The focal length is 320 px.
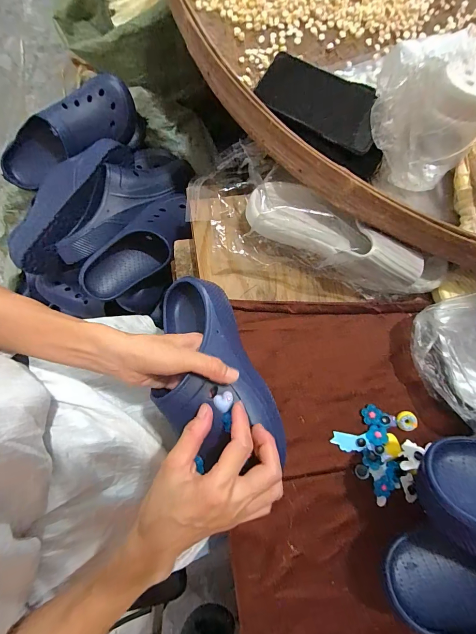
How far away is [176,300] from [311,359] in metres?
0.19

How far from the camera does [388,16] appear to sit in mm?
475

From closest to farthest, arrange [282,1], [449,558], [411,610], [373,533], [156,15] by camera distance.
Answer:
[411,610] → [449,558] → [373,533] → [282,1] → [156,15]

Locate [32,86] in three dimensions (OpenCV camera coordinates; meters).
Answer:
(-0.848, -0.953, 1.314)

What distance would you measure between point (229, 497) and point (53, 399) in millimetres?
250

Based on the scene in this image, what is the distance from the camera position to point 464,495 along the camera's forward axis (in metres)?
0.28

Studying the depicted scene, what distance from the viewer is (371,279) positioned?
399 millimetres

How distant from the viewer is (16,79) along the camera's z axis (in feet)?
4.34

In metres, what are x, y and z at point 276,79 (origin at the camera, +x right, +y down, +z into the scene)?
(0.051, -0.311, 0.417)

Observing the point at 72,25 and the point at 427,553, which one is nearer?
the point at 427,553

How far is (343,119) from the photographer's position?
1.314 ft

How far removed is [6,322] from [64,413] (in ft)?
0.42

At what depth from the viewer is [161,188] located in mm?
613

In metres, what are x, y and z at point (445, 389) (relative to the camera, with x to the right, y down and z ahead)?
(0.242, 0.085, 0.370)

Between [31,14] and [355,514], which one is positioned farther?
[31,14]

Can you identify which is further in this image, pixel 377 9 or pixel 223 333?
pixel 377 9

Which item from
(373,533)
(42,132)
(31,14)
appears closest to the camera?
(373,533)

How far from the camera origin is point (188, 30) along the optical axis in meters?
0.38

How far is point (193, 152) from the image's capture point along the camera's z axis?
0.86m

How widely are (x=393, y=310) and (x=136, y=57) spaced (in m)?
0.94

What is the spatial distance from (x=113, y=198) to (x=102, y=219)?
1.83 inches

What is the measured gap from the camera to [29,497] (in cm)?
29.9

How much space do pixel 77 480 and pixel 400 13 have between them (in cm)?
77.9
